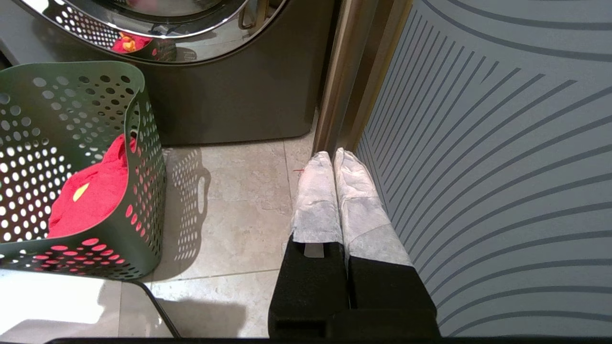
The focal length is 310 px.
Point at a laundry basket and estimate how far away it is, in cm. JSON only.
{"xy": [73, 104], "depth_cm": 70.0}
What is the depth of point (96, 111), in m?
0.730
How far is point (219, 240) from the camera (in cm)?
77.7
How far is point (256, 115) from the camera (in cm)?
87.9
